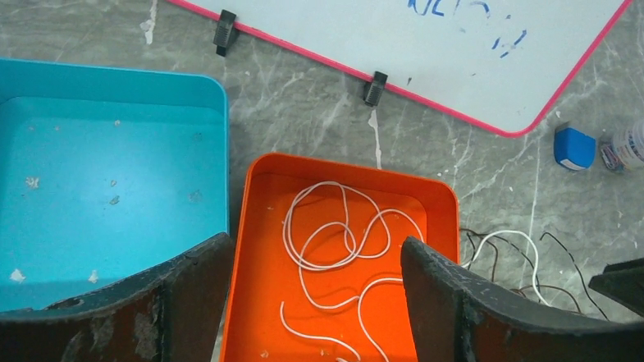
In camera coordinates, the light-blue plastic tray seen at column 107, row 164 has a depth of twelve inches.
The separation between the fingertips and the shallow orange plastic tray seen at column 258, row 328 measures seven inches.
